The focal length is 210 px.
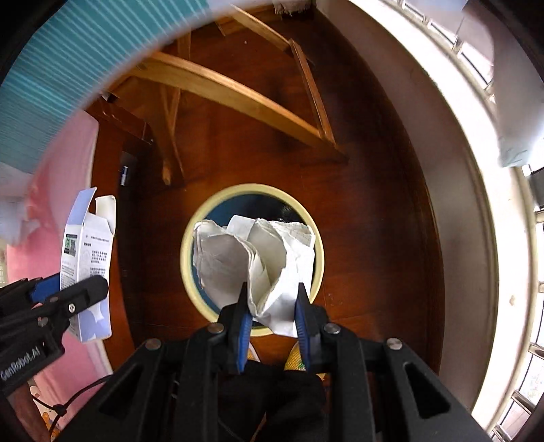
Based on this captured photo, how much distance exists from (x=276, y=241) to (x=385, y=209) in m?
0.45

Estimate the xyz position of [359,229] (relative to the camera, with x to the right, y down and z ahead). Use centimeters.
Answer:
(20.7, -1.2, 47.4)

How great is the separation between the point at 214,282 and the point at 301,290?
5.7 centimetres

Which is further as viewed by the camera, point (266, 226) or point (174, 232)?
point (174, 232)

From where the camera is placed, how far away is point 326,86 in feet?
1.64

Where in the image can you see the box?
(88,258)

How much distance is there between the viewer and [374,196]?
1.541 ft

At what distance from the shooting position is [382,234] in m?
0.46

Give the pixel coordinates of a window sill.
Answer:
[512, 238]

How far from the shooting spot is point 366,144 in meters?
0.47

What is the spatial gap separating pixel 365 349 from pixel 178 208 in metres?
0.61

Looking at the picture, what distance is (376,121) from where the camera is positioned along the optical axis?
0.47 m

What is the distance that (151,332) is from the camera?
0.59 m

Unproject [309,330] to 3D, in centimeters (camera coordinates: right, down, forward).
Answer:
(1.5, 3.9, 7.7)

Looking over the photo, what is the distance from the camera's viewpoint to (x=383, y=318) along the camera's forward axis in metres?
0.45

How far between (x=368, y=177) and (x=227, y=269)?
1.537 feet

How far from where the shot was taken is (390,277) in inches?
17.83

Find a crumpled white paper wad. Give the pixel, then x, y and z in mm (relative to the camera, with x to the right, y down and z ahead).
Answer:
(258, 258), at (-9, 14, 117)

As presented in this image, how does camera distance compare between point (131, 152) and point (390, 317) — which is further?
point (131, 152)

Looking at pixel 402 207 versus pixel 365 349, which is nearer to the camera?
pixel 365 349
